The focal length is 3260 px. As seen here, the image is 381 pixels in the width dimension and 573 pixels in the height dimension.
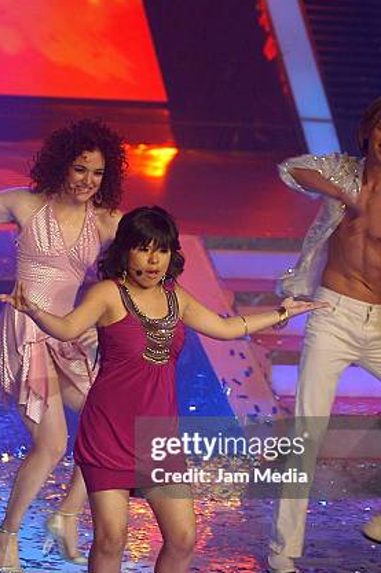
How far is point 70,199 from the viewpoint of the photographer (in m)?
12.0

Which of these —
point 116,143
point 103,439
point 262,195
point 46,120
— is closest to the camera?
point 103,439

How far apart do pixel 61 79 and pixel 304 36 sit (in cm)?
226

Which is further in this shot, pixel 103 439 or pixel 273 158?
pixel 273 158

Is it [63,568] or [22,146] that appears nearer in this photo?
[63,568]

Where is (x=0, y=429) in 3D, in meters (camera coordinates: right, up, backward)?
(-0.90, -0.68, -15.55)

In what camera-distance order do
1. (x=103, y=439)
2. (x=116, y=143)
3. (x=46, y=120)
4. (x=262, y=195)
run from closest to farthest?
(x=103, y=439), (x=116, y=143), (x=262, y=195), (x=46, y=120)

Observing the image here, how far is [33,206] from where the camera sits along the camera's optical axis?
478 inches

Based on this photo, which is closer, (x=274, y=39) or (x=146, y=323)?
(x=146, y=323)

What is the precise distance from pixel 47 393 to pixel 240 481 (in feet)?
10.1

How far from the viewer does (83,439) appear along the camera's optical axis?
391 inches

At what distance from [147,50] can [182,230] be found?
9686 millimetres

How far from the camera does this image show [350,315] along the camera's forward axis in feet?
41.4

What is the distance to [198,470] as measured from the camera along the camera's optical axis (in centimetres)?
1518

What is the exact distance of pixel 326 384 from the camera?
494 inches

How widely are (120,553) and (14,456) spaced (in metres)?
5.57

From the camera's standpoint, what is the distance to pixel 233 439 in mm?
15985

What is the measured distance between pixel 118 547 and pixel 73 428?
20.4ft

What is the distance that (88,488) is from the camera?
9.85m

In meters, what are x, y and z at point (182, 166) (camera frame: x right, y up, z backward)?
(-0.07, 0.95, -25.92)

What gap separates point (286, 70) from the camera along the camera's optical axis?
28.8 meters

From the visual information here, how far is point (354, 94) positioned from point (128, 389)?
18472 mm

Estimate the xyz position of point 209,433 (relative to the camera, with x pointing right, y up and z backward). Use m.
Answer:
(0.09, -0.73, -16.09)
